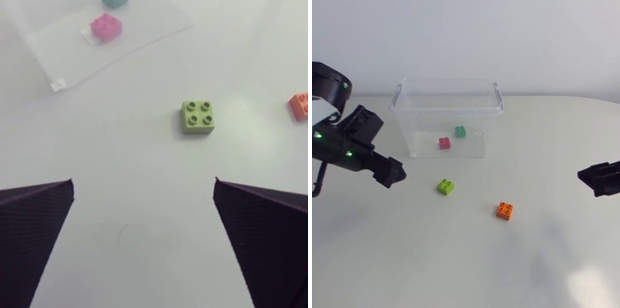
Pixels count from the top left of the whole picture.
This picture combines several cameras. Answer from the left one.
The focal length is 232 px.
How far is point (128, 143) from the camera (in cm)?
24.6
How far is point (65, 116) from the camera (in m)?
0.26
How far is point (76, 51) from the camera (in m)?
0.30
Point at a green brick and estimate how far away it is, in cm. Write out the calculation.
Pixel: (197, 116)
Opposite edges: (197, 100), (197, 133)
Span in pixels = 133 - 100 = 33 px
True span ≈ 3.5 cm
Depth = focal length × true span / span in pixels = 232 × 3.5 / 33 = 24.6 cm
